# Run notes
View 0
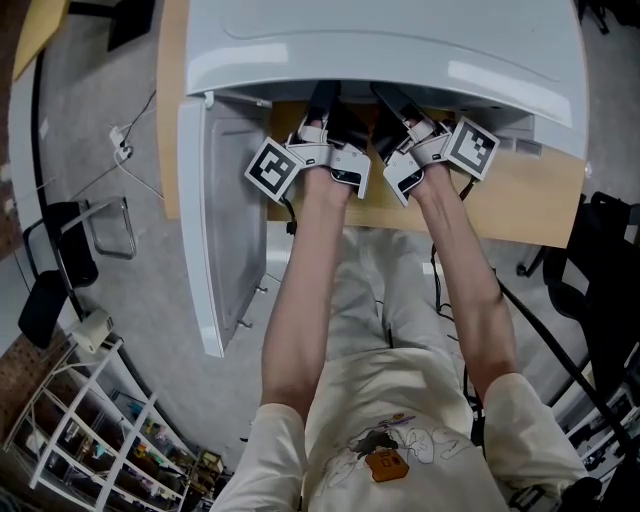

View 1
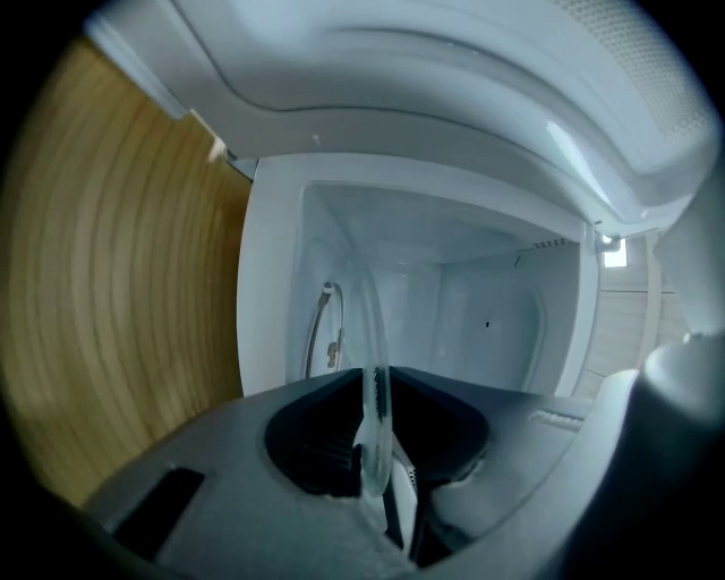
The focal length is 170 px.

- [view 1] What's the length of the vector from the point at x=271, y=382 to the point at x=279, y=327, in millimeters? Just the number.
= 36
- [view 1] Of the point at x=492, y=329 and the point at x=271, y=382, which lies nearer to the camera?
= point at x=271, y=382
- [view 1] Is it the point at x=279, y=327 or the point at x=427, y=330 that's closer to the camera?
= point at x=279, y=327
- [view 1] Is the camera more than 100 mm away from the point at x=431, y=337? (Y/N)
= Y
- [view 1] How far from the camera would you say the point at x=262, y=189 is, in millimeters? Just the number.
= 65
